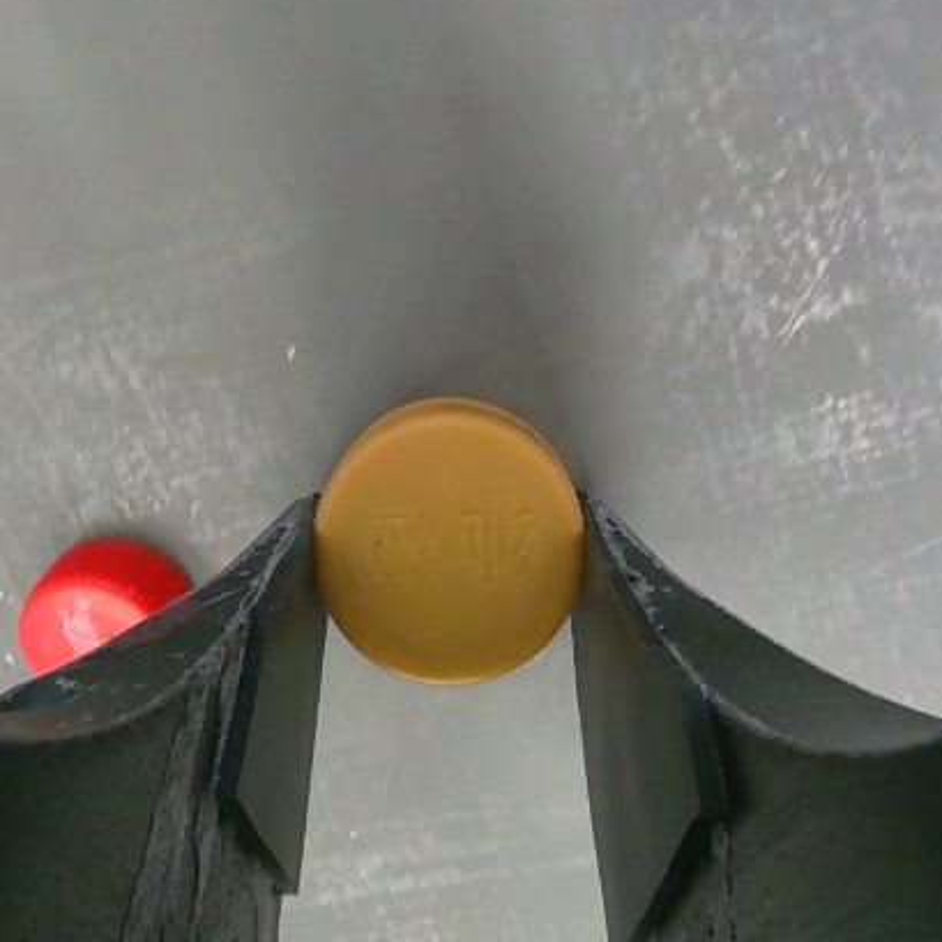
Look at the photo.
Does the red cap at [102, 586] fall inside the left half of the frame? yes
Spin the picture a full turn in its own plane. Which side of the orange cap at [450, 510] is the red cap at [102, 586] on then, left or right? left
